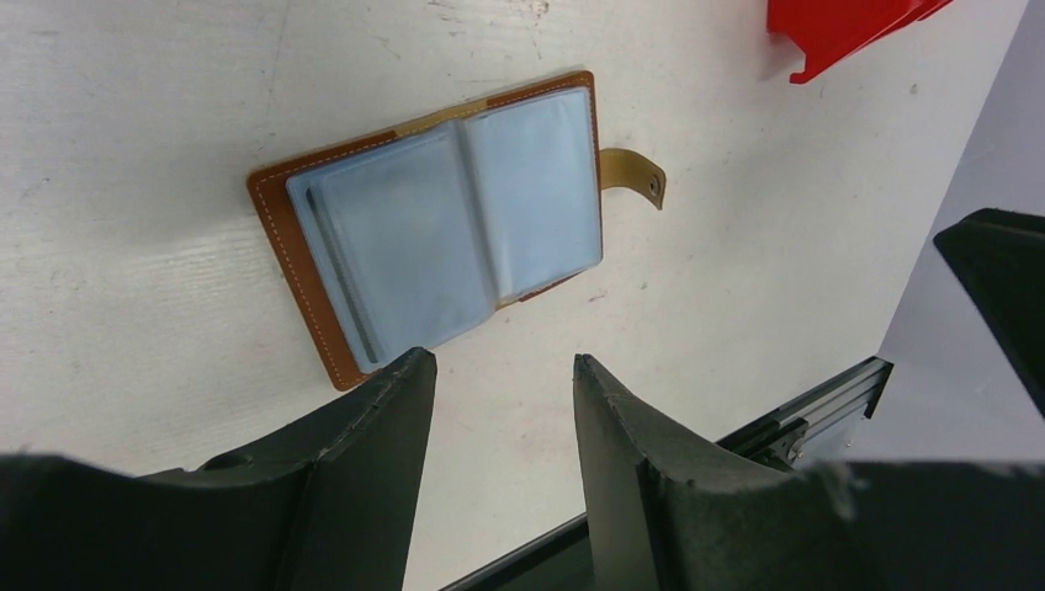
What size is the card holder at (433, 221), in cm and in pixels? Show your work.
Real size ~ 15.7 cm
Edges: (290, 285), (598, 149)
Size in the image = sqrt((598 - 290)**2 + (285 - 149)**2) = 337 px
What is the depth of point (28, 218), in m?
0.159
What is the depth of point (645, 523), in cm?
6.3
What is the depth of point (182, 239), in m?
0.185
